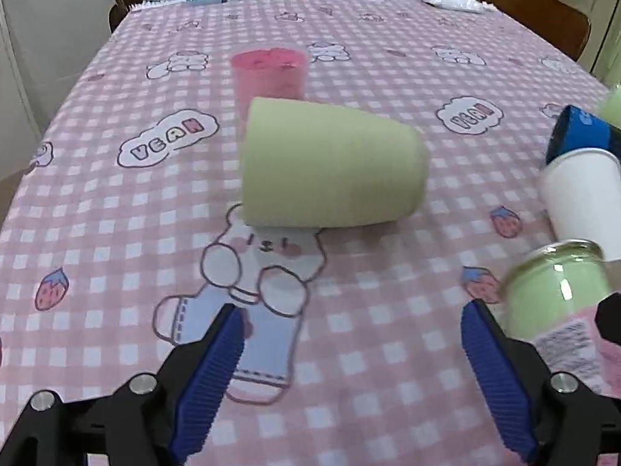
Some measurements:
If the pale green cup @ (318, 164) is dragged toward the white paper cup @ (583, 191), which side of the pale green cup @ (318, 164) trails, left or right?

left

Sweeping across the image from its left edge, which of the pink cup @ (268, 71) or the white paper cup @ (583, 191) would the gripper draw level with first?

the pink cup

